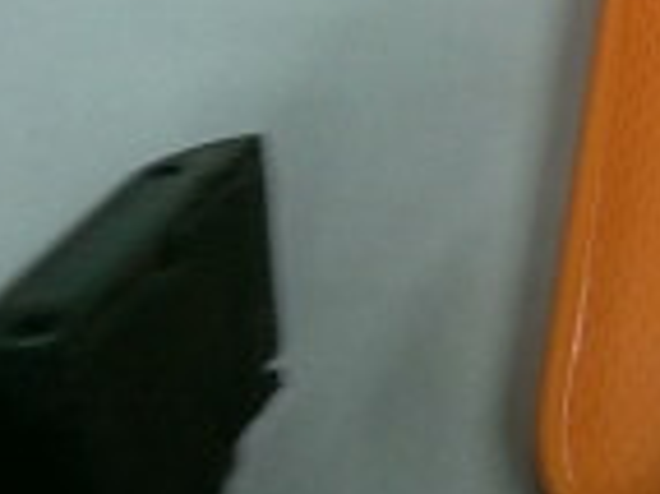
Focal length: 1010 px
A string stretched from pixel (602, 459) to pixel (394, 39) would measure 5.9 cm.
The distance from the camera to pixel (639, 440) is 11.1 cm.
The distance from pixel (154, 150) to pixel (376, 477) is 5.0 cm.
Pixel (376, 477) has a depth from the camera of 11.9 cm.
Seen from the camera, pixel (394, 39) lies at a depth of 13.1 cm.
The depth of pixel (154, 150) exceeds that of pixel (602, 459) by 2.3 cm.
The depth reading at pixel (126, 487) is 7.3 cm.
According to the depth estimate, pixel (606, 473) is 11.1 cm from the camera.
